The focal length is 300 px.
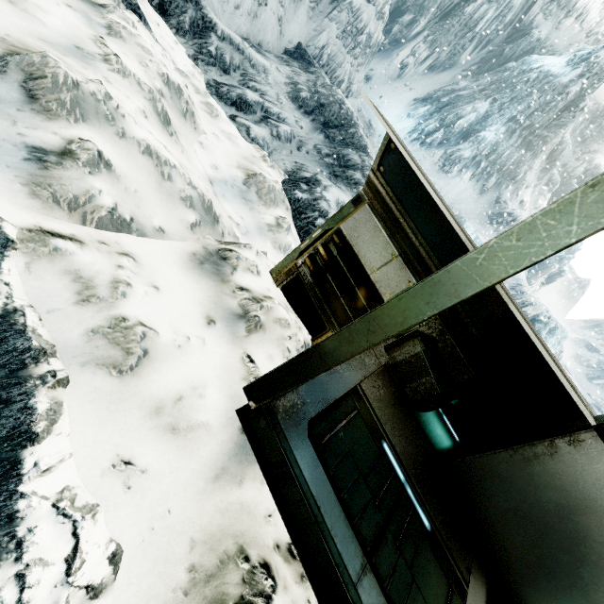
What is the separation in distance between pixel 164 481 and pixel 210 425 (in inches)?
29.1

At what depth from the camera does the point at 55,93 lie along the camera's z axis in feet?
13.6

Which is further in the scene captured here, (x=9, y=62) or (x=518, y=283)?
(x=518, y=283)

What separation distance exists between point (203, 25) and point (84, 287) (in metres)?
13.0

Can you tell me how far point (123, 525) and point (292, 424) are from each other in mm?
1949

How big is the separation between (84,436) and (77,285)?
5.22 feet

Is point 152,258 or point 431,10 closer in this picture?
point 152,258

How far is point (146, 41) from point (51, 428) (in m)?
9.43

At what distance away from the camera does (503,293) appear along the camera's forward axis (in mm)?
2570

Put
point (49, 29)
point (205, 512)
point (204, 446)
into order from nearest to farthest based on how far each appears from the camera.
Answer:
point (205, 512) → point (204, 446) → point (49, 29)

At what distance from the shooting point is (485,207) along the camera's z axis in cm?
2684

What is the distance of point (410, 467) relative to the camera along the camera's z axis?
107 inches

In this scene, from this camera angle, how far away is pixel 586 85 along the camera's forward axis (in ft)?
79.9

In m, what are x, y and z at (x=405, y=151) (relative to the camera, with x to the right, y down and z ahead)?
(1.01, -1.47, 2.96)

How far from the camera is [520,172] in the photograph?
87.9ft

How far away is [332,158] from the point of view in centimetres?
1292

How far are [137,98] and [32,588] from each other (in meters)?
7.08

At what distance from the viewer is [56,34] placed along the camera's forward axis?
5.24 meters

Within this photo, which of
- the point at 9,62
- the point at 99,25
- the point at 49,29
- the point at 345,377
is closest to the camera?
the point at 345,377

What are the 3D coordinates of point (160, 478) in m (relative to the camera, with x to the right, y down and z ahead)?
(-1.40, 1.75, 2.99)

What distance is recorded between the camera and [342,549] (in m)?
1.81

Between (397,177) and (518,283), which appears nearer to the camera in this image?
(397,177)

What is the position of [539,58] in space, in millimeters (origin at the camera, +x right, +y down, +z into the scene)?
(19992, -20469, 25438)
